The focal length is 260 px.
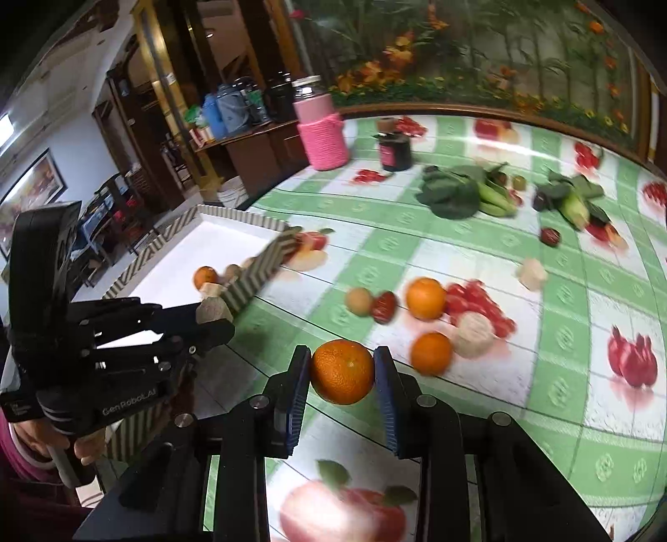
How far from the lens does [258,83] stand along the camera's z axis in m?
1.112

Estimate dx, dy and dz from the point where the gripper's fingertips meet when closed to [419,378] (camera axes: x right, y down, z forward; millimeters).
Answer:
(54, 28, 38)

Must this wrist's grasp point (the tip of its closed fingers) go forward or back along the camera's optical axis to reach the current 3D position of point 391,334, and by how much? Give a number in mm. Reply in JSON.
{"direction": "forward", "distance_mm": 68}

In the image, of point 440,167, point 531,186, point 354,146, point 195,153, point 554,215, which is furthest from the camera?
point 195,153

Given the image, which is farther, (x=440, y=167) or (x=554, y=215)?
(x=440, y=167)

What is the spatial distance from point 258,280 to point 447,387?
203 millimetres

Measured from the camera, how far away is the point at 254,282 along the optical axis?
25.4 cm

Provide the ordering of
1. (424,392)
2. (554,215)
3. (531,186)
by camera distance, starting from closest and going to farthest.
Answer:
(424,392) < (554,215) < (531,186)

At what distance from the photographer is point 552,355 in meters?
0.145

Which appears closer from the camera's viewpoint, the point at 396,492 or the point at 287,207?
the point at 396,492

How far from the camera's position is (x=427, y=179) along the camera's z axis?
31.2 centimetres

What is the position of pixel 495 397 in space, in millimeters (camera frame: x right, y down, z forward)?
(107, 76, 142)

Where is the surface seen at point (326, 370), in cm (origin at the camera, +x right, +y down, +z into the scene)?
(-0.6, 3.6, 10.7)

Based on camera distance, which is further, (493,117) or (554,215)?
(493,117)

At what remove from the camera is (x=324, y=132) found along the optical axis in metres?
0.391

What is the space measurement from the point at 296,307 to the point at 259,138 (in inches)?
55.01

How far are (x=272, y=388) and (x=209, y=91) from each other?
2279mm

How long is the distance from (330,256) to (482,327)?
172mm

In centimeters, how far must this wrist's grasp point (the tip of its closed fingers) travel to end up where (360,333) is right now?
7.7

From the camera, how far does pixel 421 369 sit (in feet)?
0.529

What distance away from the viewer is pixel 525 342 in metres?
0.160

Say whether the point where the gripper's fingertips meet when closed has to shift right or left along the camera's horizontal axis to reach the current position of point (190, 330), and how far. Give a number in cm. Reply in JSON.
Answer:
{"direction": "left", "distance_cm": 9.6}

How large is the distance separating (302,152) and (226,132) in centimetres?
57.2

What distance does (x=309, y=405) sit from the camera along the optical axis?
0.558ft

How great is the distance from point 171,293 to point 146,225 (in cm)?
334.1

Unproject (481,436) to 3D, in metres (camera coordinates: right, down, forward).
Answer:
(0.043, 0.046, 0.060)

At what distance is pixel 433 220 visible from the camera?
0.281 meters
